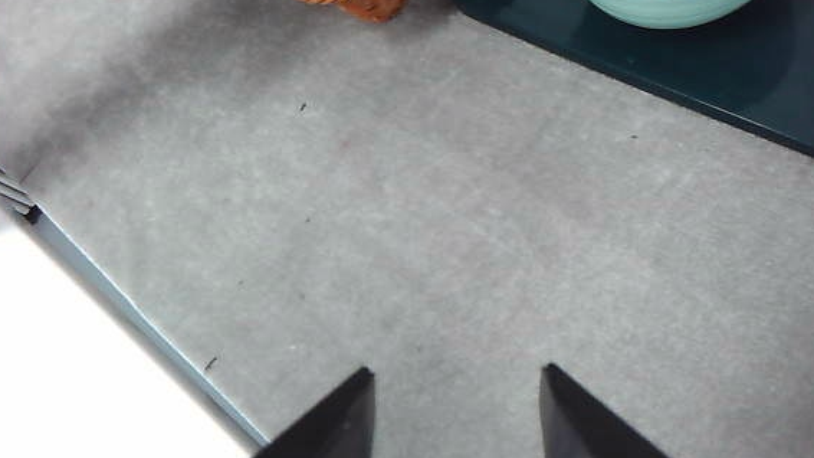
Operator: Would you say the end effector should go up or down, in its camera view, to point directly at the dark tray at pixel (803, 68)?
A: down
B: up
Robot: B
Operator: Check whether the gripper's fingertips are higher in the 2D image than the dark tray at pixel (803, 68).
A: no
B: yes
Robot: A
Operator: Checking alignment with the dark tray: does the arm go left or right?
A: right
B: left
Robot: A
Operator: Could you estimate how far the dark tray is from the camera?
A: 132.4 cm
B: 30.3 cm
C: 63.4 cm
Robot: B
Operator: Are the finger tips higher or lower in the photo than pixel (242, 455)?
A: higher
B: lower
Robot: A
